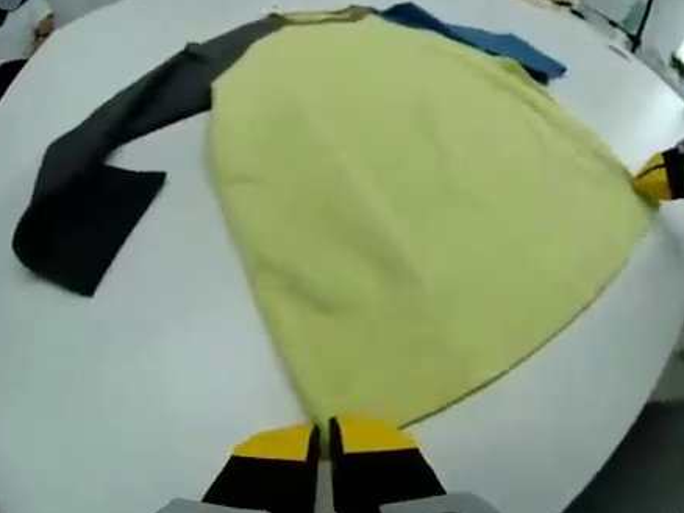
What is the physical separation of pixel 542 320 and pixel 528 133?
0.564ft

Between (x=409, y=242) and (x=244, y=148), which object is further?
(x=244, y=148)

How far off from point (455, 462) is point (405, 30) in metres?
0.425

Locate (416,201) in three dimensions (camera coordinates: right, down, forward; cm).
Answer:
(4.2, -3.1, 18.3)

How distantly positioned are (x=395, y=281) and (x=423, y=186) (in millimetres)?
68

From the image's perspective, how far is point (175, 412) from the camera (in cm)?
11.8

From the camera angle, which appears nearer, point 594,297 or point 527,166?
point 594,297

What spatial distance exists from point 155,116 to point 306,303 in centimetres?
19.7

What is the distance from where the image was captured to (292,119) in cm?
21.4

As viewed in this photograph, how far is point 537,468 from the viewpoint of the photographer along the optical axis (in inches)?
4.48

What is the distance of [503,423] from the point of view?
0.413 feet

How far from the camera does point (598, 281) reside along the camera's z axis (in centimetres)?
17.0

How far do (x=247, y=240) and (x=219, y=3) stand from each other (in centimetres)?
50.1

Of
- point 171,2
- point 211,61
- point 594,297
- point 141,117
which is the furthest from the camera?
point 171,2

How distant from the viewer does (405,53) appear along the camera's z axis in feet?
0.960

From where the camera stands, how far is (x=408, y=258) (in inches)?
6.38

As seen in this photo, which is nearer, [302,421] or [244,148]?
[302,421]

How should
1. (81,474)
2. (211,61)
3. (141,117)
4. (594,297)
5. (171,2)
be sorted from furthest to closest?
(171,2)
(211,61)
(141,117)
(594,297)
(81,474)

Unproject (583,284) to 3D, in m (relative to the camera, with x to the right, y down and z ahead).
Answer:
(0.152, 0.016, 0.168)

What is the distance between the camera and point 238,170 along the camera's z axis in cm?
18.6

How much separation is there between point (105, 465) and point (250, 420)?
0.250 ft

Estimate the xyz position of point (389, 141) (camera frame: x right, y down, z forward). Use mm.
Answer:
(32, -76, 210)

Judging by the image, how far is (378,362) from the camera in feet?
0.444
